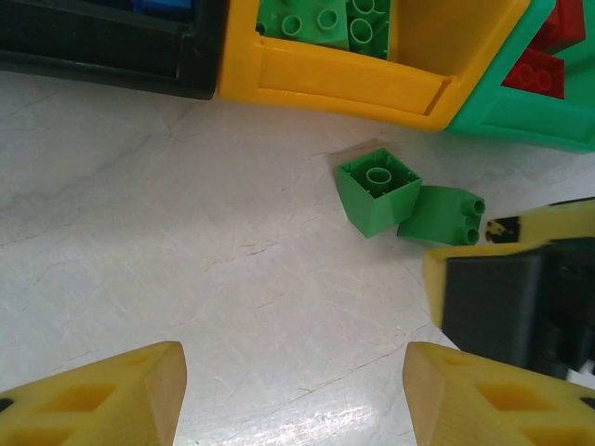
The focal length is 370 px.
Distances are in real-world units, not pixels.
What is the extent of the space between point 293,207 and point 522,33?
131mm

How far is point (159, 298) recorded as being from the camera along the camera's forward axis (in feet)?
0.561

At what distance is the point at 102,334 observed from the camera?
16.2cm

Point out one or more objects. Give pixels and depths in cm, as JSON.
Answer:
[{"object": "yellow bin", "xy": [343, 84], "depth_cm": 16.3}, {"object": "black bin", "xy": [102, 65], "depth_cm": 13.6}, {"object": "green bin", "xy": [521, 116], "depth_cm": 19.8}]

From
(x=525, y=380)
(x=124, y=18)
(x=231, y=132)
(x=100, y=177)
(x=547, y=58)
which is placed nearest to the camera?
(x=525, y=380)

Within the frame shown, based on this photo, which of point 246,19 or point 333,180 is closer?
point 246,19

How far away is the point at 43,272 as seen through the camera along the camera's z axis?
15.6 cm

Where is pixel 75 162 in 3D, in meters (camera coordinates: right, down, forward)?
(-0.097, -0.028, 0.162)

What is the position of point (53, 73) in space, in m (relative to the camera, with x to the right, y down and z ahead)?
(-0.089, -0.056, 0.135)

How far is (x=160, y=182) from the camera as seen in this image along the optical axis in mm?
173

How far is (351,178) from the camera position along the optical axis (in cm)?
18.9

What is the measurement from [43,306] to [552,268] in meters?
0.201

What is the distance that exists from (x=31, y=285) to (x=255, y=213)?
103 millimetres

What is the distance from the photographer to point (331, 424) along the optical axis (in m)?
0.197

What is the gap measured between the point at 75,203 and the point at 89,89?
2.07 inches

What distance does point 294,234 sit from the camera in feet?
0.638

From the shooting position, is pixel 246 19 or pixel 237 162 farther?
pixel 237 162

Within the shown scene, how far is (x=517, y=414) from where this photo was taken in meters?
0.058
